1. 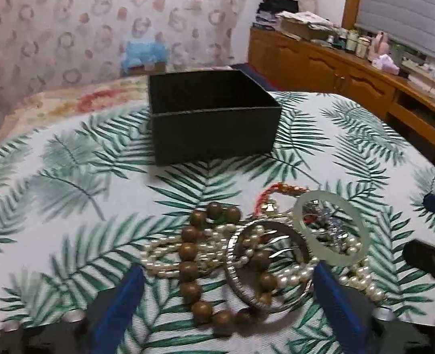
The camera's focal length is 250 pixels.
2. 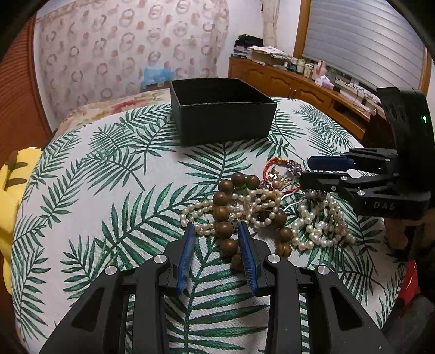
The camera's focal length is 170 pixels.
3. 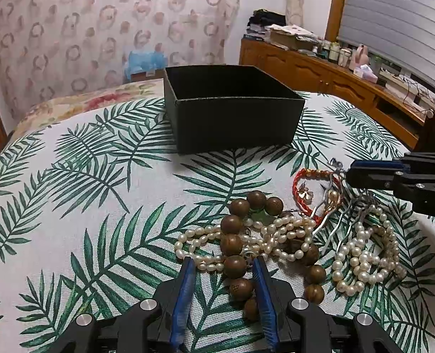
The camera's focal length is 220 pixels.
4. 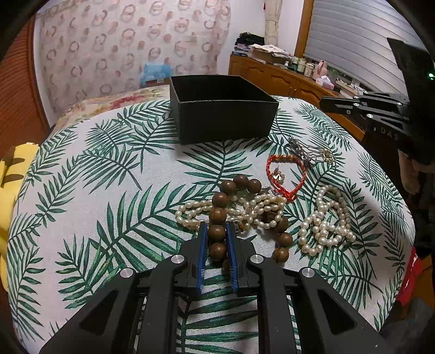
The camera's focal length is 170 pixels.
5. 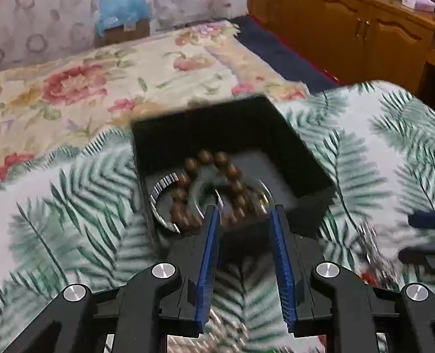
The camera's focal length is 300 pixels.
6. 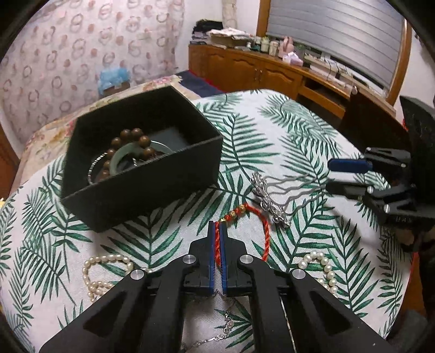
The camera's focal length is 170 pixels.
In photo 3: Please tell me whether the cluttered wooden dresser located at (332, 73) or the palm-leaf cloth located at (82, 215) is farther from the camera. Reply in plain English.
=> Measured from the camera, the farther of the cluttered wooden dresser located at (332, 73) and the palm-leaf cloth located at (82, 215) is the cluttered wooden dresser.
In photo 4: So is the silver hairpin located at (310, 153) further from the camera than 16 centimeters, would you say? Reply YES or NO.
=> YES
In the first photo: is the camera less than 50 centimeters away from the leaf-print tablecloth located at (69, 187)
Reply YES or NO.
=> YES
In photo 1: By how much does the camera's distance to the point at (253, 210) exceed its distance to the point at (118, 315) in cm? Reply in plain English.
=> The additional distance from the camera to the point at (253, 210), beyond the point at (118, 315), is 12.9 centimeters.
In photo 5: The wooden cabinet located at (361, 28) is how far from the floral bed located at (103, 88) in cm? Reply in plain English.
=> The vector from the floral bed located at (103, 88) to the wooden cabinet located at (361, 28) has a length of 124.2 centimeters.
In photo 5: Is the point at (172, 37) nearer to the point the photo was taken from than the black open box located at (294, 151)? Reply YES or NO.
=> NO
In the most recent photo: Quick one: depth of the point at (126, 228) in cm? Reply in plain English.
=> The z-distance from the camera to the point at (126, 228) is 12.7 centimeters.
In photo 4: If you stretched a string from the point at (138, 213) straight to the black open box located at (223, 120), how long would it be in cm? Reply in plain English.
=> A string stretched from the point at (138, 213) to the black open box located at (223, 120) would measure 13.6 centimeters.
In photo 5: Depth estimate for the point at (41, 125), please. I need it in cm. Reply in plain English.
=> The camera sees the point at (41, 125) at a depth of 80.7 centimeters.
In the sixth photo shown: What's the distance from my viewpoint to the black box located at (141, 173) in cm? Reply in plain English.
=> The distance from the camera to the black box located at (141, 173) is 10.0 centimeters.
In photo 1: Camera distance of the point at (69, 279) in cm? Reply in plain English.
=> The point at (69, 279) is at a depth of 14.3 centimeters.
